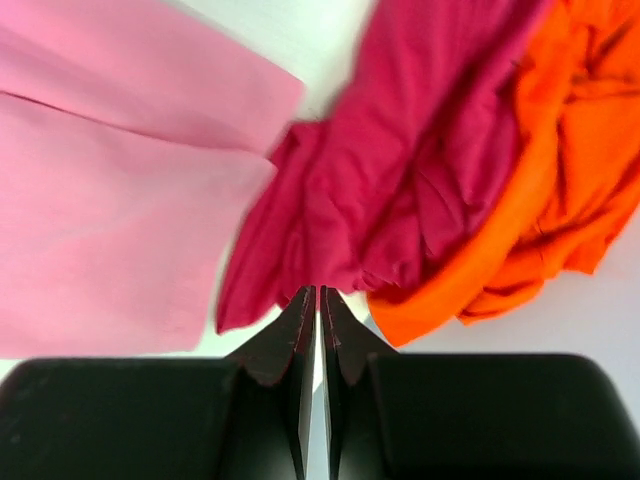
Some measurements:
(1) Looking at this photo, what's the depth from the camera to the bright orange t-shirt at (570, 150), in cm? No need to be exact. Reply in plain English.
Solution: It's 24 cm away.
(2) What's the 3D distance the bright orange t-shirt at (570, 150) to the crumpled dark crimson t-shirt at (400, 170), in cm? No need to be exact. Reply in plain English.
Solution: Around 10 cm, point to point.
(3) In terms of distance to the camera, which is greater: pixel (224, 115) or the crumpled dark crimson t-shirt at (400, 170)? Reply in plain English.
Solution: That would be the crumpled dark crimson t-shirt at (400, 170).
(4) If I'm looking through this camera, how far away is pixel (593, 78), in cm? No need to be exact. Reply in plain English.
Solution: That's 25 cm.
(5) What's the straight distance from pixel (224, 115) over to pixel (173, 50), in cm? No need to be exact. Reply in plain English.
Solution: About 4 cm apart.
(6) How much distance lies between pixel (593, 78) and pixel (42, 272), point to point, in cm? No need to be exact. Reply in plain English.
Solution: approx 33 cm
